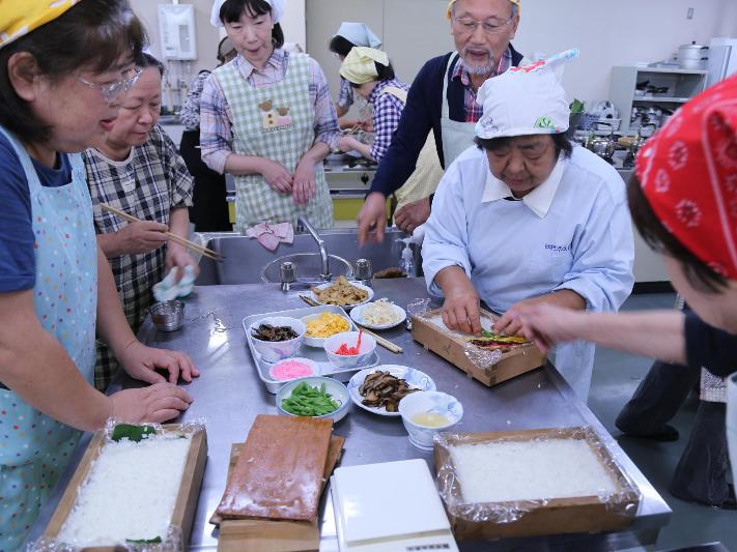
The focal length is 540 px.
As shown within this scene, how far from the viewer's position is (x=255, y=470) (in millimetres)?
1036

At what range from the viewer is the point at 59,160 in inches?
48.2

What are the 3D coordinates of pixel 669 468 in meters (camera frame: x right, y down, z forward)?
(1.57, 1.01, 2.81)

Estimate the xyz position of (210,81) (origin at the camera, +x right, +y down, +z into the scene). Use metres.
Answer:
(-0.83, -1.02, 2.85)

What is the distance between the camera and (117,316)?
1.56 metres

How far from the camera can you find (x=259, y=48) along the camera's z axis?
2763 millimetres

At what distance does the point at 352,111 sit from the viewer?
6740 mm

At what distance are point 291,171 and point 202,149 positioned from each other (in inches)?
19.1

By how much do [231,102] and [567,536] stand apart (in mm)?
2552

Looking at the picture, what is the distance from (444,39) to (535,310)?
615 cm

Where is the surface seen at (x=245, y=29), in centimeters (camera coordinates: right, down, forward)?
(-62, -123, 271)

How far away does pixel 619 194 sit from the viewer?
5.46 ft

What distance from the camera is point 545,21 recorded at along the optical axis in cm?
722

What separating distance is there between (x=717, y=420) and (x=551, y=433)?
182 centimetres

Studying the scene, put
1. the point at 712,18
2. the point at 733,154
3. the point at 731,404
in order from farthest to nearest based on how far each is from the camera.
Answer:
the point at 712,18 > the point at 731,404 > the point at 733,154

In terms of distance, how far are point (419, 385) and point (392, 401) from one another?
0.12m

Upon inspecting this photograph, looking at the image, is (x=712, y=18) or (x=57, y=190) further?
(x=712, y=18)

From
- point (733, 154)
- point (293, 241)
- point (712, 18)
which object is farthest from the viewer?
point (712, 18)

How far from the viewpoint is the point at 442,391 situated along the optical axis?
4.58ft

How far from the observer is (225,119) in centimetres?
291

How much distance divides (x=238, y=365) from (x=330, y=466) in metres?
0.55

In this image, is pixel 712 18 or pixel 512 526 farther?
pixel 712 18

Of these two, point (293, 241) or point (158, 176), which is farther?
point (293, 241)
